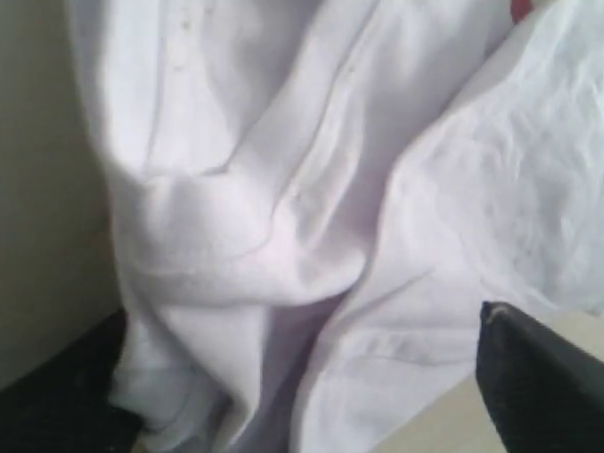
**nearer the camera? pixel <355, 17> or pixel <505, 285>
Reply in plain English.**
Between pixel <505, 285> and pixel <355, 17>, the nearer to the camera turns out to be pixel <355, 17>.

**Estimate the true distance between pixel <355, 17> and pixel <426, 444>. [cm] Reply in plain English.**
The real-world distance between pixel <355, 17> and pixel <426, 444> is approximately 20.6 centimetres.

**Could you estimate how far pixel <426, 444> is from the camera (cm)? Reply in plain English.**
The camera sees pixel <426, 444> at a depth of 24.9 centimetres.

